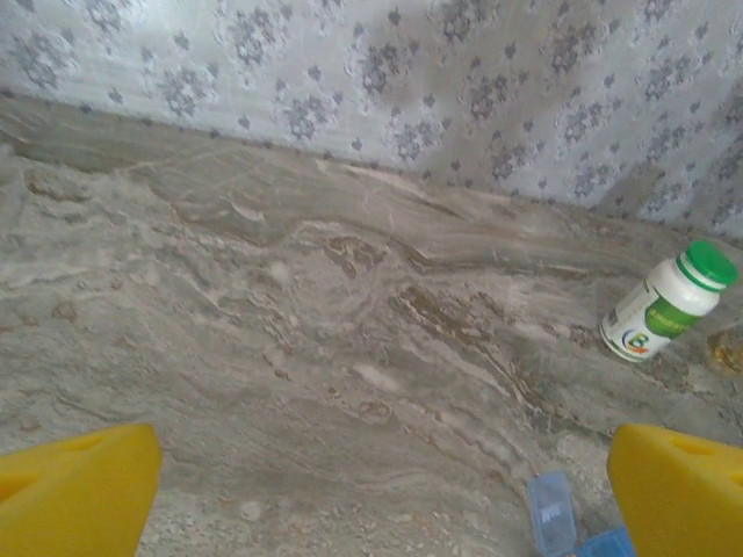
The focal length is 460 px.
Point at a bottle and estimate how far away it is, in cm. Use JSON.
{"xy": [682, 289], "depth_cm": 34.3}
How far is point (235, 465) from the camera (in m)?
0.248
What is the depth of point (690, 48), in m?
0.447
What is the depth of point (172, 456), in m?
0.242
